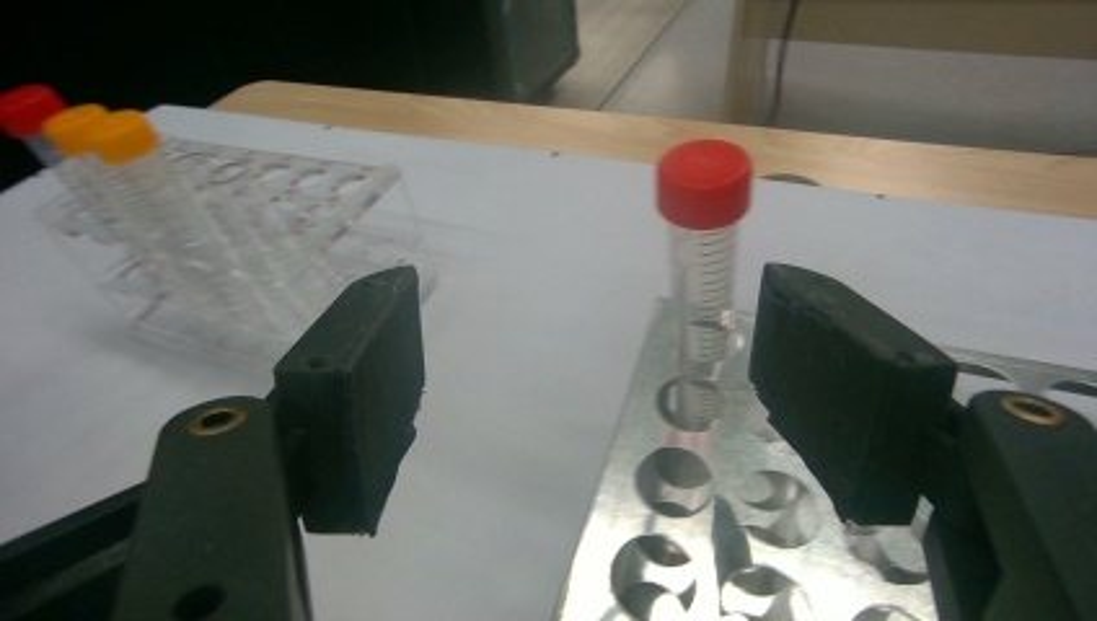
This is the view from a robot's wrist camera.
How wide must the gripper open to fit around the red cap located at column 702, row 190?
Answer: Around 19 mm
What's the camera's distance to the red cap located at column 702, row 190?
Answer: Around 119 mm
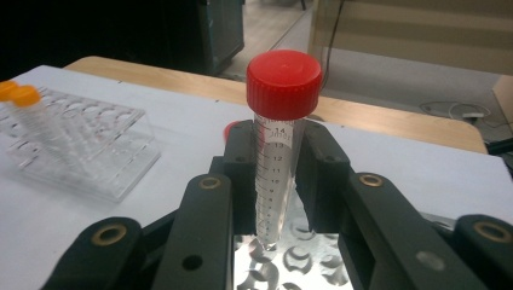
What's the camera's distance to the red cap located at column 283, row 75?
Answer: Around 59 mm
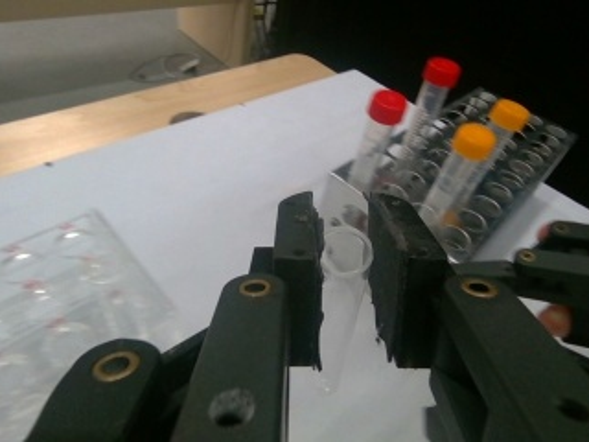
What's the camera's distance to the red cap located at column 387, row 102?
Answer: Around 220 mm
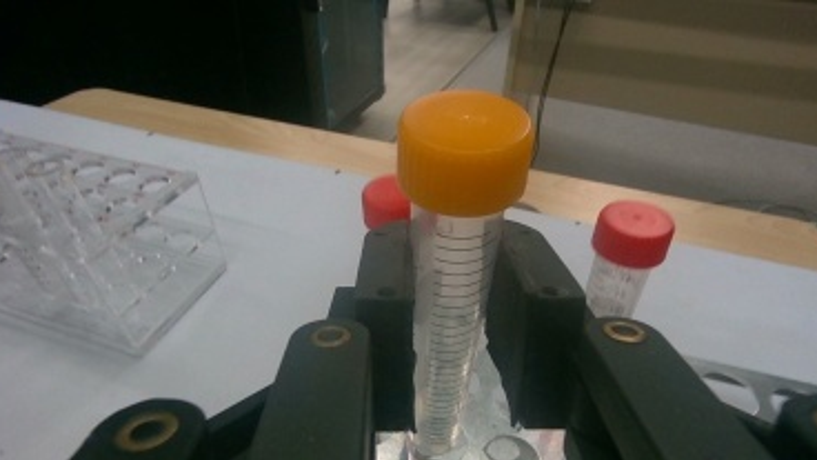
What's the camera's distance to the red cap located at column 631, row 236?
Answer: Around 133 mm
